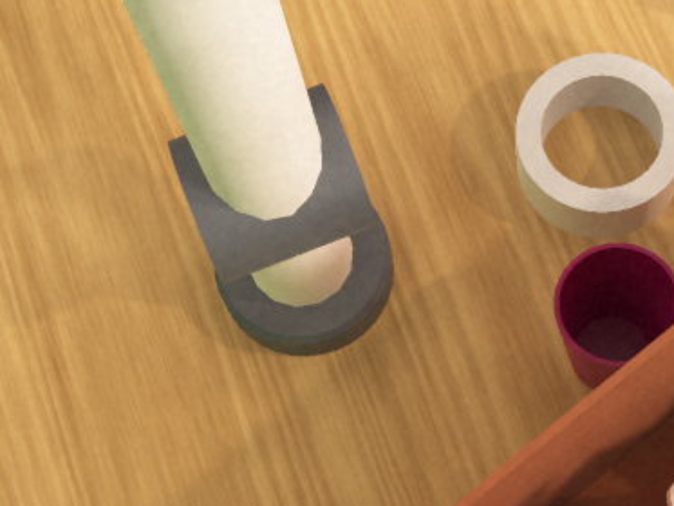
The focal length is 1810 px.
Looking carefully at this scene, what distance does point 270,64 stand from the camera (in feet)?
2.704

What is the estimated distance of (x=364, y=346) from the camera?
1.139m

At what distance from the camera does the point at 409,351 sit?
113.5cm

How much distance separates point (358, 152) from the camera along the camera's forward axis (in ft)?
3.878

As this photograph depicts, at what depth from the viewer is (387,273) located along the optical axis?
44.08 inches
